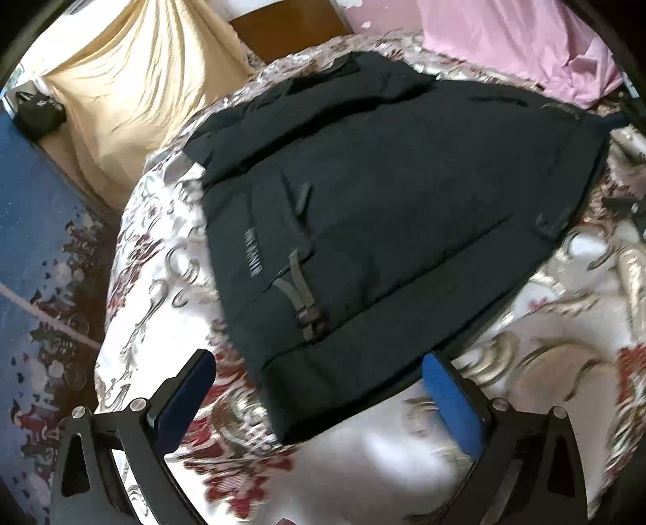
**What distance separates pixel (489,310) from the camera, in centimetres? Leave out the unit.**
11.9

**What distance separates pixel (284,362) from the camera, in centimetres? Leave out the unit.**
13.0

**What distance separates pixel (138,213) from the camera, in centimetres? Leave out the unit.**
42.7

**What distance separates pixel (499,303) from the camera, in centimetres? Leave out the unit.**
11.9

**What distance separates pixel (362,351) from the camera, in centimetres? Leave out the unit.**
12.3

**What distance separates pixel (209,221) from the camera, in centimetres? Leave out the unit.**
28.0

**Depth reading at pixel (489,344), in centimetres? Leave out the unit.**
10.6

